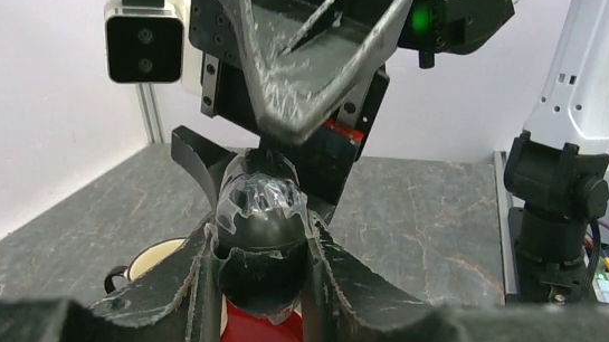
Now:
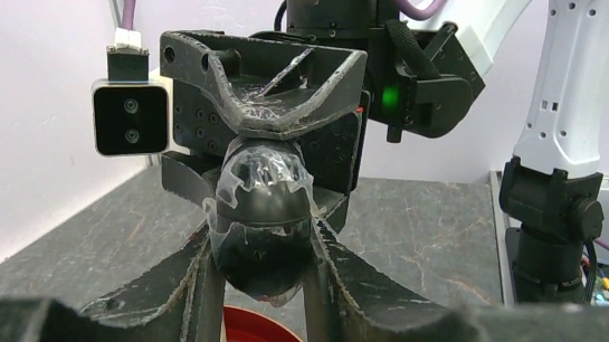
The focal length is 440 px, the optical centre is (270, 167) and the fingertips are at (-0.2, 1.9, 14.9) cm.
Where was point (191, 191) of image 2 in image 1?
[195, 173]
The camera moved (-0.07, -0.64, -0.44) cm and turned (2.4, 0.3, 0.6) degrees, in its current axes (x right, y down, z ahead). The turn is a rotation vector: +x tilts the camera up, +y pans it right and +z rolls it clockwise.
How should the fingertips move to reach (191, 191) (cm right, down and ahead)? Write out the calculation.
Same point in image 1: (195, 173)
Lens distortion: small
With the camera's turn undone = (195, 173) rotated by (-2.4, -0.3, -0.6) degrees = (193, 192)
Disparity in x = 193 − 191 = 2 px, too small to triangulate
Estimated depth ≈ 21.4 cm
Right of the camera = (x − centre x) × depth / focal length = (191 − 270) × 21.4 / 440 = -3.8 cm
Down from the camera = (y − centre y) × depth / focal length = (191 − 167) × 21.4 / 440 = 1.2 cm
From the fingertips = (right, down, depth) − fingertips = (-3.8, 1.2, 21.4) − (-0.2, 1.9, 14.9) = (-3.6, -0.7, 6.5) cm
Between the fingers? no
